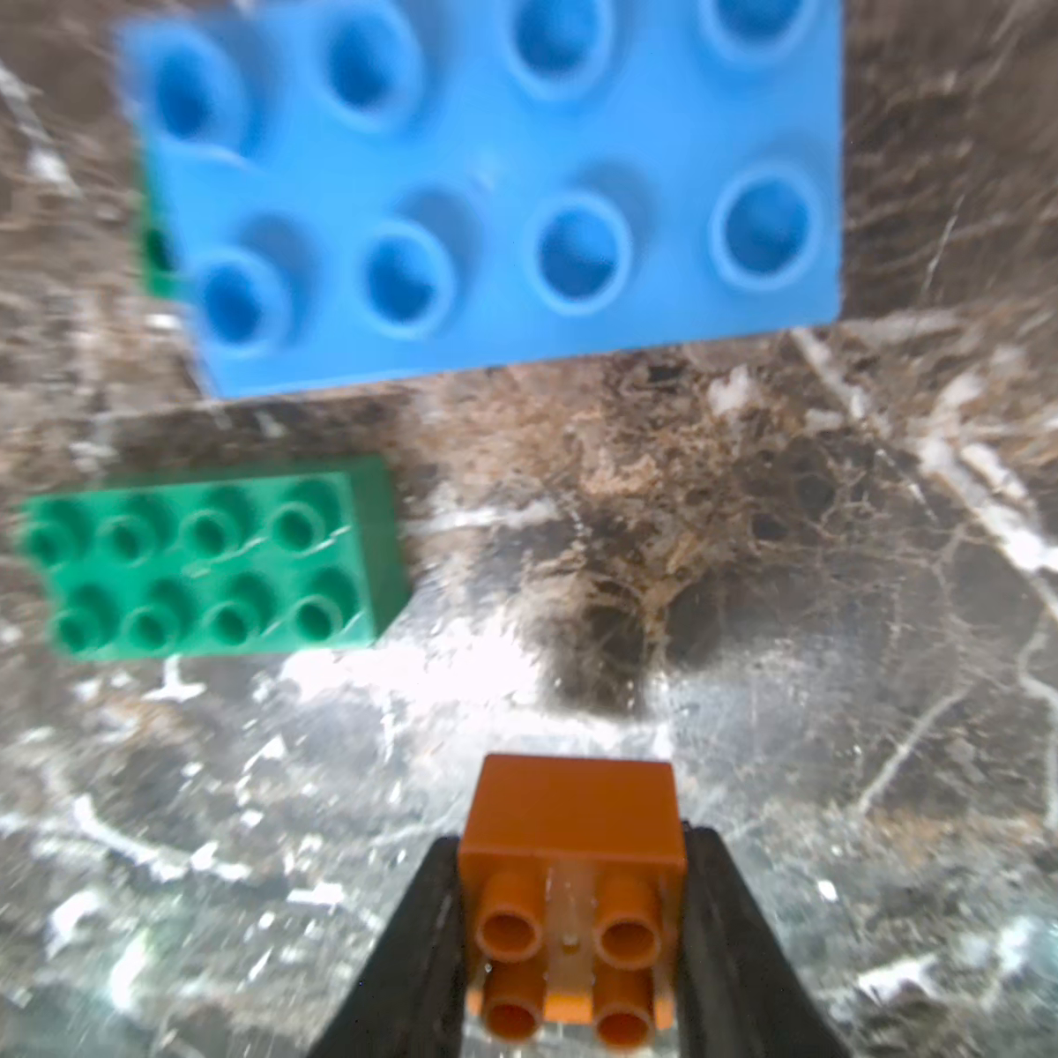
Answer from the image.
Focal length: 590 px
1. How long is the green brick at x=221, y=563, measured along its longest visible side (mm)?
I'd say 67 millimeters.
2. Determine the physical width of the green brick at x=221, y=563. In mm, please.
That'd be about 31 millimeters.
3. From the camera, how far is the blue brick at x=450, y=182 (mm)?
Roughly 55 millimeters from the viewpoint.
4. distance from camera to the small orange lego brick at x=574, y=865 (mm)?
Roughly 82 millimeters from the viewpoint.
